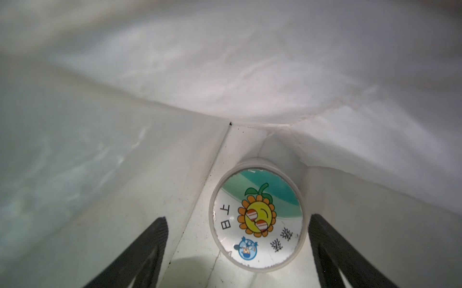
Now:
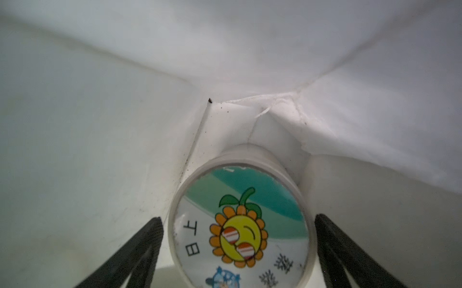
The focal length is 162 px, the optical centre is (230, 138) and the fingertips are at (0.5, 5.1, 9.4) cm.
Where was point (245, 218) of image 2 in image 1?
[261, 203]
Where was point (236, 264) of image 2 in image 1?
[255, 234]
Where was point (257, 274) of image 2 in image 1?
[269, 241]
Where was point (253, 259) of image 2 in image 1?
[267, 231]
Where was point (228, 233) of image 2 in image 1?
[250, 213]
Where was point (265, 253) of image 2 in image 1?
[274, 227]
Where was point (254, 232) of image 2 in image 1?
[268, 212]
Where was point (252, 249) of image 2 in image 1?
[266, 224]
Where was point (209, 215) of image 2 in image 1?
[237, 201]
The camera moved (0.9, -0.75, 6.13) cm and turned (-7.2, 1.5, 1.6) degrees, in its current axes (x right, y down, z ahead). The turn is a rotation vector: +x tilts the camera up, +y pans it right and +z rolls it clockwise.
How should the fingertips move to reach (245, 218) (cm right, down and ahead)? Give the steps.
In image 1: (261, 203)
Lens distortion: small
With the camera's turn undone = (261, 203) rotated by (7.2, -1.5, -1.6) degrees = (257, 179)
Disparity in y = 179 - 218 = -39 px
Pixels from centre = 179 - 138 = 41 px
Depth = (focal length * move down - pixels from centre * move ahead) / disparity = (162 * (-0.75) - 41 * 6.13) / (-39) = (-121.5 - 251.33) / (-39) = -372.83 / (-39) = 9.6 cm
Right of the camera ≈ 0.9 cm
Down from the camera ≈ 4.4 cm
From the fingertips = (right, down, depth) - fingertips = (0.9, 4.4, 9.6) - (0.5, 5.1, 9.4) = (0.4, -0.7, 0.2) cm
Would the fingertips close on that exact spot? yes
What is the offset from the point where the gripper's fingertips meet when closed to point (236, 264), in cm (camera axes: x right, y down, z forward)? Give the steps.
In image 1: (255, 234)
Lens distortion: small
With the camera's turn undone = (255, 234) rotated by (7.2, -1.5, -1.6) degrees = (251, 207)
Disparity in y = 207 - 264 = -57 px
Pixels from centre = 207 - 138 = 69 px
Depth = (focal length * move down - pixels from centre * move ahead) / disparity = (162 * (-0.75) - 69 * 6.13) / (-57) = (-121.5 - 422.97) / (-57) = -544.47 / (-57) = 9.6 cm
Right of the camera ≈ 0.4 cm
Down from the camera ≈ 6.9 cm
From the fingertips = (right, down, depth) - fingertips = (0.4, 6.9, 9.6) - (0.5, 5.1, 9.4) = (-0.1, 1.8, 0.2) cm
Would the fingertips close on that exact spot? maybe
